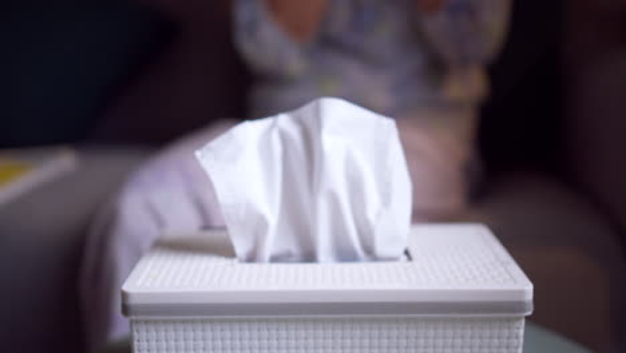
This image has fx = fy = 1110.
The width across the white tissue works out to 131mm.
In the real world, the longest dimension of the tissue box lid is about 233mm.
Judging by eye, the white tissue is 699mm from the camera.
